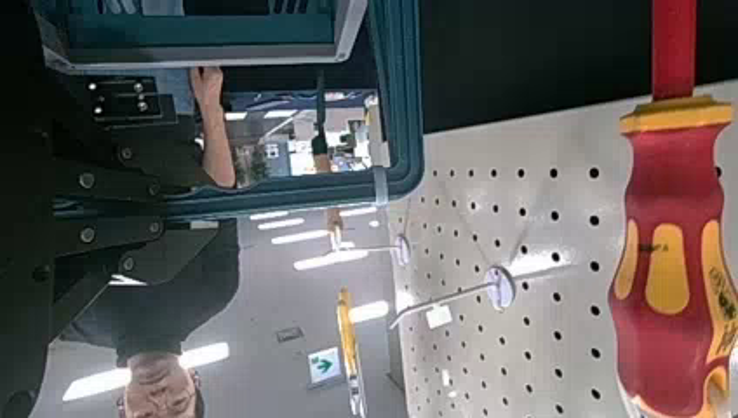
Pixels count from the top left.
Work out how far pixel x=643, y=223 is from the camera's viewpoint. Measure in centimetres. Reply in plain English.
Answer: In this image, the depth of pixel x=643, y=223 is roughly 11.3 cm.
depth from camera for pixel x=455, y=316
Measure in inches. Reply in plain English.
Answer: Looking through the camera, pixel x=455, y=316 is about 15.3 in away.
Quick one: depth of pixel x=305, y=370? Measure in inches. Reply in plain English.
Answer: The distance between the lens and pixel x=305, y=370 is 121.0 in.
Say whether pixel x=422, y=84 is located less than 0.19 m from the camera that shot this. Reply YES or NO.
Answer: NO
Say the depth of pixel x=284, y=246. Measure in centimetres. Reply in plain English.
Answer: The camera sees pixel x=284, y=246 at a depth of 390.5 cm.
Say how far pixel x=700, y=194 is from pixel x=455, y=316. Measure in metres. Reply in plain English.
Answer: Pixel x=700, y=194 and pixel x=455, y=316 are 0.304 m apart.
